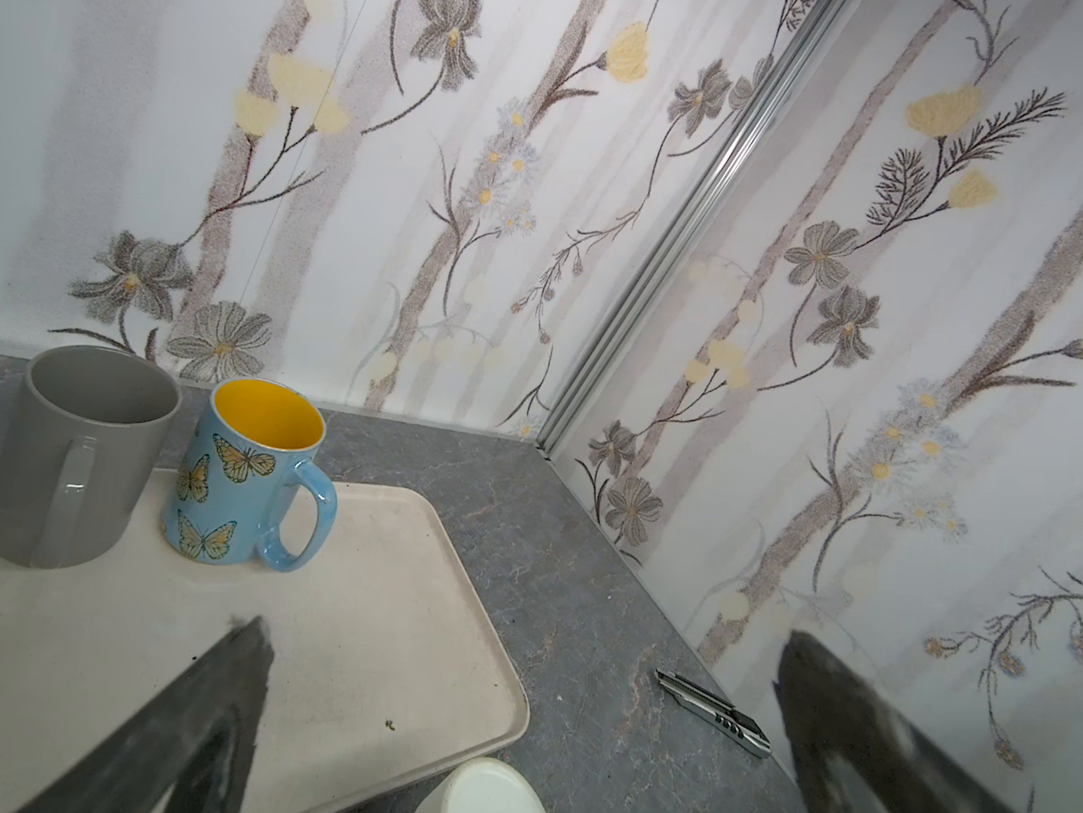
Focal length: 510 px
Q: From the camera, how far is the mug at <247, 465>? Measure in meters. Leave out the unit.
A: 0.361
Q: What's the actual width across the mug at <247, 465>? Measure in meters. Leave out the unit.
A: 0.112
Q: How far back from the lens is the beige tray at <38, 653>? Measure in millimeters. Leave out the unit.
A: 290
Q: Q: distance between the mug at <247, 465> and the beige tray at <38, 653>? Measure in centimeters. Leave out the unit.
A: 13.7
